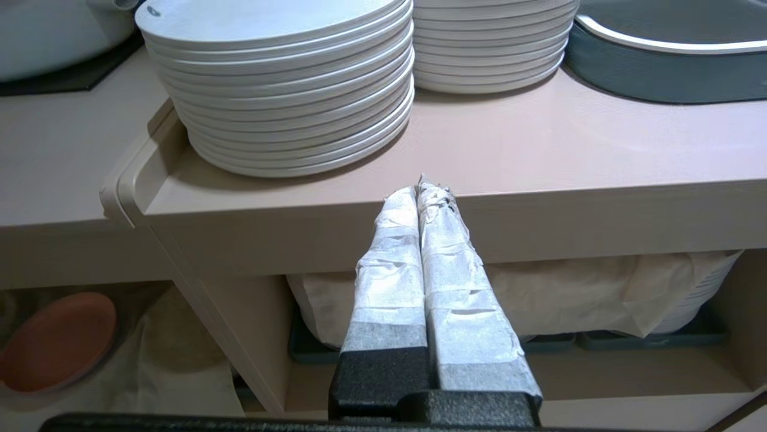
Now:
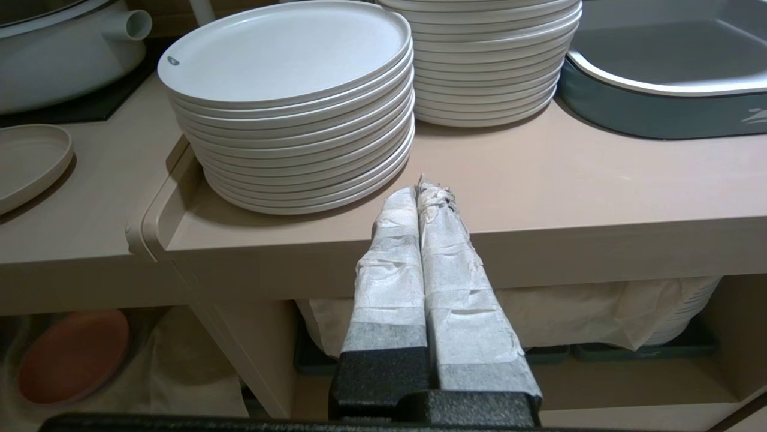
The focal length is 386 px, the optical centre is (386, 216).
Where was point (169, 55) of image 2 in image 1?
[149, 6]
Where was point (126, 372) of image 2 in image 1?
[113, 360]
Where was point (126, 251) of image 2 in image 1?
[100, 215]
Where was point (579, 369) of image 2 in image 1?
[584, 358]
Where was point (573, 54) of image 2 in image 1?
[580, 16]
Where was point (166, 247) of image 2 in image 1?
[145, 211]
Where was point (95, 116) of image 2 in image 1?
[77, 86]
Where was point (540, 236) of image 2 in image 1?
[550, 200]
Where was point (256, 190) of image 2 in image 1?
[241, 148]
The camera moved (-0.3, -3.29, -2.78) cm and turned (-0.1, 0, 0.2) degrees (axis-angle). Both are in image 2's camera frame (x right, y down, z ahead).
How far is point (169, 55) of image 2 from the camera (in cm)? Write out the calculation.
Same point in image 1: (149, 6)
Lens distortion: small
Corrected for the turn = (149, 6) rotated by (0.1, 0, -0.2) degrees = (148, 6)
Disparity in y = 6 − 55 = -49 px
Pixels from centre = 6 − 216 = -210 px
Depth = (focal length × move down − pixels from centre × move ahead) ÷ disparity = (386 × (-3.29) − (-210) × (-2.78)) ÷ (-49) = (-1269.94 − 583.8) ÷ (-49) = -1853.74 ÷ (-49) = 37.8 cm
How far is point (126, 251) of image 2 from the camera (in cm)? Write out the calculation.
Same point in image 1: (100, 215)
Lens distortion: small
Corrected for the turn = (100, 215) rotated by (0.1, 0, -0.2) degrees = (100, 215)
Disparity in y = 215 − 251 = -36 px
Pixels from centre = 215 − 216 = -1 px
Depth = (focal length × move down − pixels from centre × move ahead) ÷ disparity = (386 × (-3.29) − (-1) × (-2.78)) ÷ (-36) = (-1269.94 − 2.78) ÷ (-36) = -1272.72 ÷ (-36) = 35.4 cm
